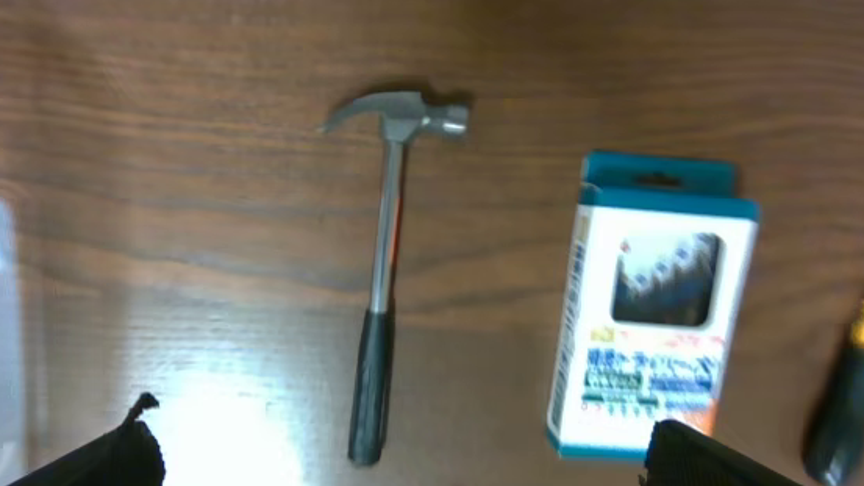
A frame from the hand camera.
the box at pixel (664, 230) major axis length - 14.7 cm
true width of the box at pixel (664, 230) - 7.9 cm
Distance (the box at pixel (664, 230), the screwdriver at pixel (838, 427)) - 14.7 cm
